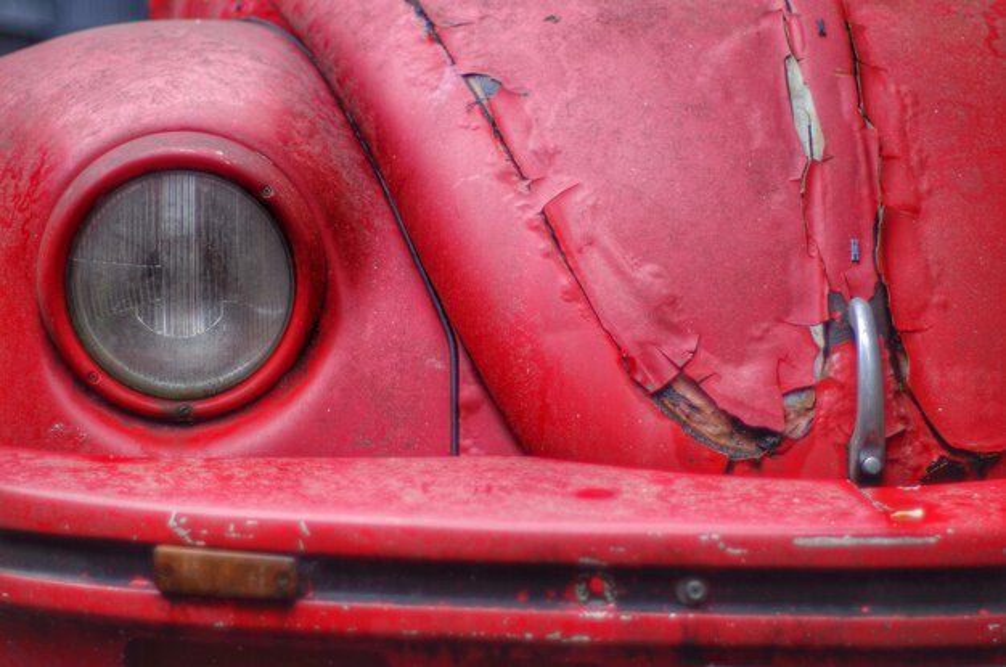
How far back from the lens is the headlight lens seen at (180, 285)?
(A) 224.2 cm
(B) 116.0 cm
(B) 116.0 cm
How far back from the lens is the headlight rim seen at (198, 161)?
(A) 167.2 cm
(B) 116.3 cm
(B) 116.3 cm
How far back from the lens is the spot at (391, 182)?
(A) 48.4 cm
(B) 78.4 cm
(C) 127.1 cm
(C) 127.1 cm
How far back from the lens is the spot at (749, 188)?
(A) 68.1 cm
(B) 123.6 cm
(B) 123.6 cm
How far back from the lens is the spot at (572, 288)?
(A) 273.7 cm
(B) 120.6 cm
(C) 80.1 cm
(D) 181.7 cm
(B) 120.6 cm
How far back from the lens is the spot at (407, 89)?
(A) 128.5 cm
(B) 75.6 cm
(A) 128.5 cm
